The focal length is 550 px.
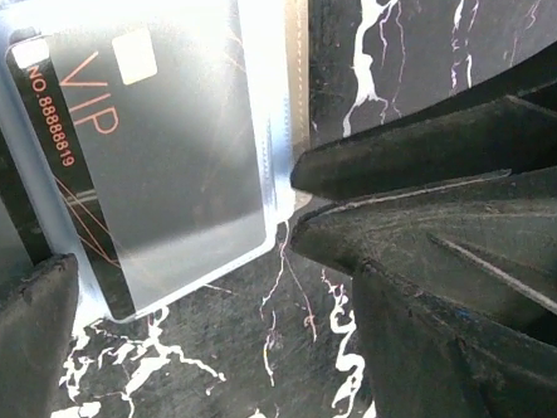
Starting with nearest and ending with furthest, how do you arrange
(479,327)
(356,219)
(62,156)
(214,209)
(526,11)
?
(479,327)
(62,156)
(356,219)
(214,209)
(526,11)

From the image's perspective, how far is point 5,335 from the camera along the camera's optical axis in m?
0.097

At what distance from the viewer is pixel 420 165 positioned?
16.5 centimetres

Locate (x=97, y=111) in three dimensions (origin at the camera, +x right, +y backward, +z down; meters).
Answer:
(-0.042, -0.121, -0.022)

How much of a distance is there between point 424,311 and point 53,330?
84 mm

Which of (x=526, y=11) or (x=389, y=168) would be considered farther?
(x=526, y=11)

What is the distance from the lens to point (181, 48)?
0.129m

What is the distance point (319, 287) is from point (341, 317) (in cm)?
3.6

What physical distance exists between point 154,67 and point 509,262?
0.104 m

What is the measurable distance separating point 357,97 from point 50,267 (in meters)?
0.124

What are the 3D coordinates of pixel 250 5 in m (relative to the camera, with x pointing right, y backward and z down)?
(-0.007, -0.140, -0.053)

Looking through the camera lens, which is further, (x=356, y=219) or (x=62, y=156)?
(x=356, y=219)

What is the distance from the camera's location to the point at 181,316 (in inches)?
7.72

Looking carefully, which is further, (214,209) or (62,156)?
(214,209)

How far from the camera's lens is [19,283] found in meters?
0.114

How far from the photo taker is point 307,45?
172 mm

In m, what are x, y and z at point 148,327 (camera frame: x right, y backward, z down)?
(-0.046, -0.187, 0.042)

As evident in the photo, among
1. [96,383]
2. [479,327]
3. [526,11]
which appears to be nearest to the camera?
[479,327]

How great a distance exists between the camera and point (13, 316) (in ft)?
0.330

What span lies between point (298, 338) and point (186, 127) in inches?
5.82

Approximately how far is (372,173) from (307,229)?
0.110 feet

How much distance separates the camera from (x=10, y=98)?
0.354ft

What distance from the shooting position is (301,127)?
0.606 ft
